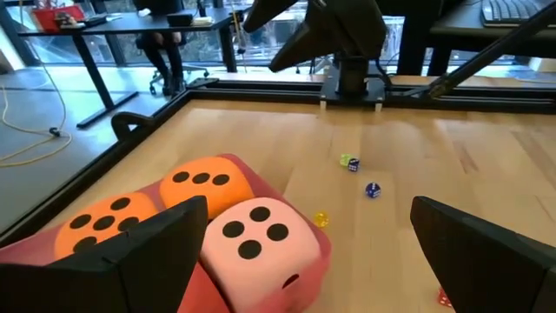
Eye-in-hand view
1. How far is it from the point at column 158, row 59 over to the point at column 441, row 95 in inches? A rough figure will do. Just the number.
100
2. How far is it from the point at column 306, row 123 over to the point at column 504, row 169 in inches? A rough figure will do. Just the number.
13
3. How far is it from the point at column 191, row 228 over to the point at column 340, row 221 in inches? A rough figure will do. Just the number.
12
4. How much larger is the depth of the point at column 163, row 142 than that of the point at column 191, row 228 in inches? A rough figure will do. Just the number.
18
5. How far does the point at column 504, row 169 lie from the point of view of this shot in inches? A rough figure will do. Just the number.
17
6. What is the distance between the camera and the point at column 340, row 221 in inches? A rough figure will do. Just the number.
14
